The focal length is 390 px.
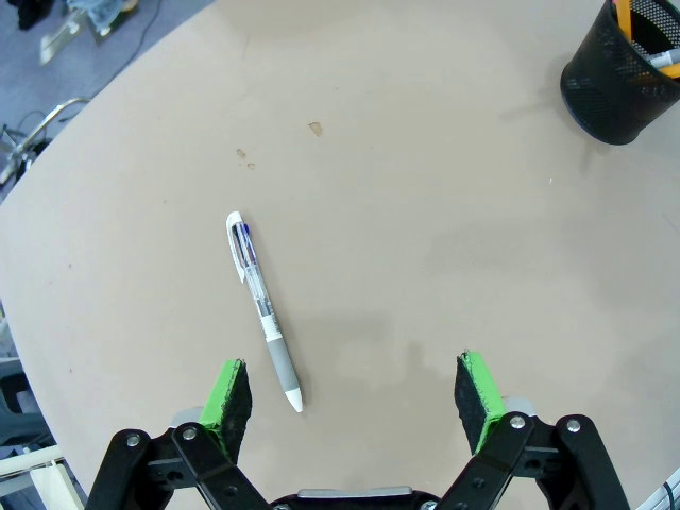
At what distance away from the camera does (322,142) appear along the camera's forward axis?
0.26 meters

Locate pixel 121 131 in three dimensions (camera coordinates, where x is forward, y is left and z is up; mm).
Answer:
(289, 192, 114)

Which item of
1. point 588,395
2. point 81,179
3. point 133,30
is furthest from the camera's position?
point 133,30

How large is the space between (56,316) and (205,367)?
0.17 metres

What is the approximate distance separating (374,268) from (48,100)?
2.02 metres

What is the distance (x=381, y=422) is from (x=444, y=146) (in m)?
0.19

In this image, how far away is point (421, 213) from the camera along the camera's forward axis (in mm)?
246

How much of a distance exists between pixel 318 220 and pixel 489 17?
220 mm

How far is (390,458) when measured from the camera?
23.1 cm

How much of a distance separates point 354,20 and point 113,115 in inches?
9.01

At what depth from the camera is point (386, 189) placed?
9.87 inches

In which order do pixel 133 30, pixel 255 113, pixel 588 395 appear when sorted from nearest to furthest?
1. pixel 588 395
2. pixel 255 113
3. pixel 133 30

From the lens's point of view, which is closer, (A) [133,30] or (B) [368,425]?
(B) [368,425]

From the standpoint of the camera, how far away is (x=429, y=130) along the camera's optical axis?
251mm

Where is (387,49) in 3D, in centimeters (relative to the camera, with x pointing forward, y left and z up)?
(26.2, -3.6, 16.1)

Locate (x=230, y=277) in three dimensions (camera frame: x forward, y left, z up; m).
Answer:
(0.259, 0.076, -0.012)

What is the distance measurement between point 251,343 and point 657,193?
0.33m

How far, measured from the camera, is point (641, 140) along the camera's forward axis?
0.744 feet

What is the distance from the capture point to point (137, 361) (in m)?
0.26

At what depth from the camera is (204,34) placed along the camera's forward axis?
0.29 m

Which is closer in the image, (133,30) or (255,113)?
(255,113)

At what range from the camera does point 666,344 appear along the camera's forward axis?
0.21m
